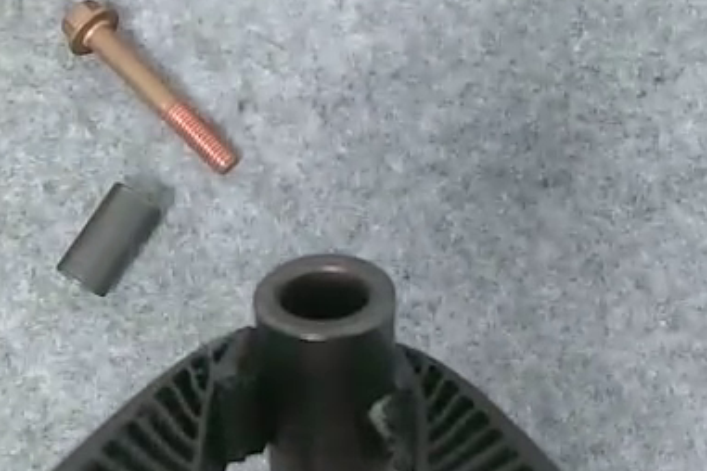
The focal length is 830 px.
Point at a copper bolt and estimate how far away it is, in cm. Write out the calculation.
Pixel: (88, 28)
Endpoints: (71, 12), (233, 148)
Span in pixels = sqrt((233 - 71)^2 + (148 - 12)^2) = 212 px
Physical span: about 6.9 cm
Depth = focal length * physical span / span in pixels = 830 * 6.9 / 212 = 27.0 cm
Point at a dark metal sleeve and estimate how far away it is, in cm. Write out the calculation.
Pixel: (323, 340)
Endpoints: (264, 391), (388, 391)
Span in pixels = 388 - 264 = 124 px
Physical span: about 1.9 cm
Depth = focal length * physical span / span in pixels = 830 * 1.9 / 124 = 12.7 cm
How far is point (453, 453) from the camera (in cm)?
10.5
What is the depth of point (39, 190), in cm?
28.5
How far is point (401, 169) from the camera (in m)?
0.29
